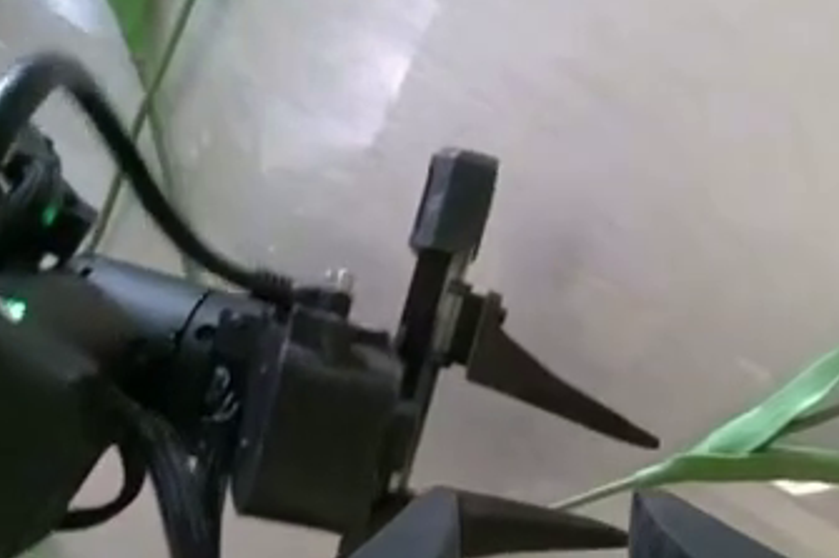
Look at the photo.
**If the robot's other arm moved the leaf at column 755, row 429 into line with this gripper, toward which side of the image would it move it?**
left

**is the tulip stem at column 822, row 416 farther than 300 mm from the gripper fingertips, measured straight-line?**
No.

